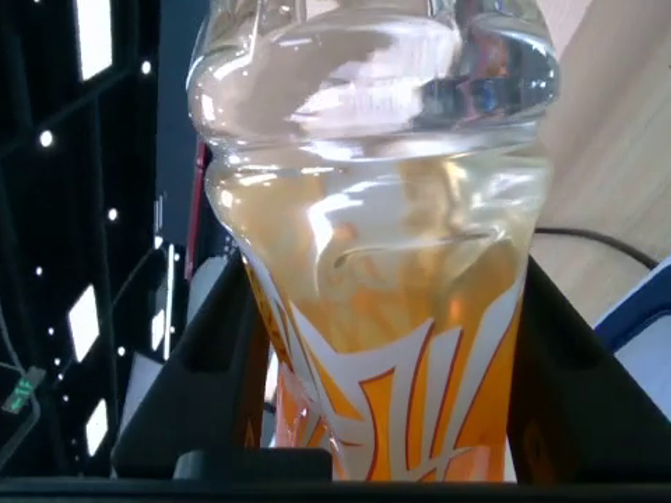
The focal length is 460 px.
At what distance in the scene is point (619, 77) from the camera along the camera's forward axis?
33.6 cm

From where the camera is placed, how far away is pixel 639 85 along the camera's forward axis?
12.28 inches

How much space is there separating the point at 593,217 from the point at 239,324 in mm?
311

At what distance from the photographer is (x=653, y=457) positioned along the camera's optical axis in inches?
2.52

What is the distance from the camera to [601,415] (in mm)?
71

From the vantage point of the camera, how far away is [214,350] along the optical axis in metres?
0.085

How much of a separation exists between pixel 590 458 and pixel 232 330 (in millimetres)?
63

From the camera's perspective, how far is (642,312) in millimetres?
168

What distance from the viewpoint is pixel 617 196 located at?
0.304m

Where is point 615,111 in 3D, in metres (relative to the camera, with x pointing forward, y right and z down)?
(0.330, 0.204, -0.103)

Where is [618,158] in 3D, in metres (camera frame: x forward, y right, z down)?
(0.314, 0.195, -0.064)

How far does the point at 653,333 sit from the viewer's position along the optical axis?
0.158 meters

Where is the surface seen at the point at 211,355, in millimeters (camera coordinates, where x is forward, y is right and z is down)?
(84, -23, 19)

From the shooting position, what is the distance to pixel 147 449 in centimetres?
6.6

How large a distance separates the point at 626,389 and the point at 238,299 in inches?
2.81
